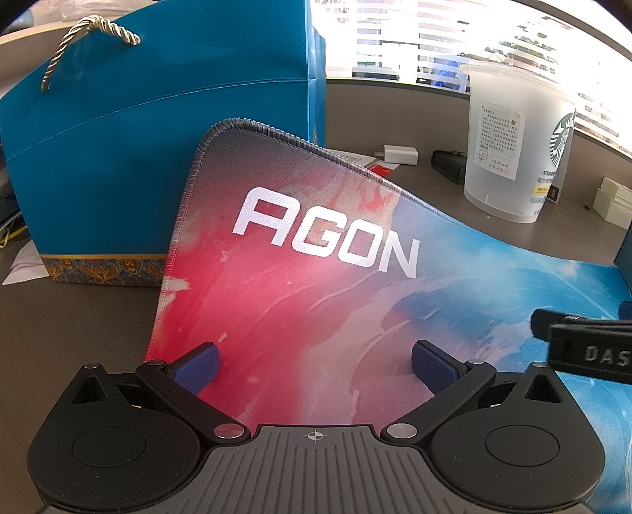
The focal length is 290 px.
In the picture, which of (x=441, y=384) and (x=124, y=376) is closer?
(x=124, y=376)

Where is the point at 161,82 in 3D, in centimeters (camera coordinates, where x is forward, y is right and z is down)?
(11.2, -8.0, -9.8)

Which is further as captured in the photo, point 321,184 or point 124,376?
point 321,184

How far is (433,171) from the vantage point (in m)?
0.410

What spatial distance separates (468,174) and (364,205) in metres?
0.237

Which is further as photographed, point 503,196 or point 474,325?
point 503,196

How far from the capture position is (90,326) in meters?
0.170

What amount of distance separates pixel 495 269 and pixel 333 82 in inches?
15.44

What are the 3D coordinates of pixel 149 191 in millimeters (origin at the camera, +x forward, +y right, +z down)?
(152, -101, -49)

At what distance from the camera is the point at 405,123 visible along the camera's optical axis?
42.1 cm

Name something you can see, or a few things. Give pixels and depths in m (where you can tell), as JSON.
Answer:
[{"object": "twisted cord handle", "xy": [96, 21]}, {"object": "AGON-printed red-and-blue fabric mouse mat", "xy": [316, 285], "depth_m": 0.182}, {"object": "brown bench", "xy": [59, 328]}]

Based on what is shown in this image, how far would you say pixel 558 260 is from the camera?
9.00 inches

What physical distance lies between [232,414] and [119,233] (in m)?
0.143

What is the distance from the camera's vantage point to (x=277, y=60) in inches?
4.33

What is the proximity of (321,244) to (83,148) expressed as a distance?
170 mm

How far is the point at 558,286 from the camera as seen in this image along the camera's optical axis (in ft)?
0.646

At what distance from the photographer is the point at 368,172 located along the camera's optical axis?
0.162 meters

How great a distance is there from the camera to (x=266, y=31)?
0.100 meters
